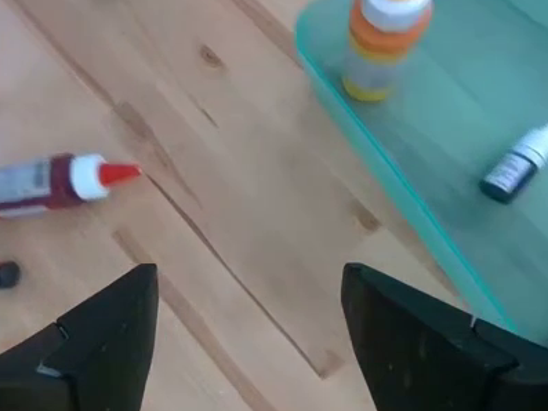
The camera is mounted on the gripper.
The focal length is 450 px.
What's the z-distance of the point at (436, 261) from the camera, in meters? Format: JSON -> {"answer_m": 0.271}
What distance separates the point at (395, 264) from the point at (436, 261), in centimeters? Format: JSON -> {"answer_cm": 2.3}
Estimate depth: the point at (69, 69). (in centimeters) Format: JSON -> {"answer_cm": 30.7}
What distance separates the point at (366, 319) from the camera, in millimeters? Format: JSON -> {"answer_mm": 101}
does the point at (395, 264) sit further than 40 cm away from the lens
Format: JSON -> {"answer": false}
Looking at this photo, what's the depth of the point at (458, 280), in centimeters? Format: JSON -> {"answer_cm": 26.8}
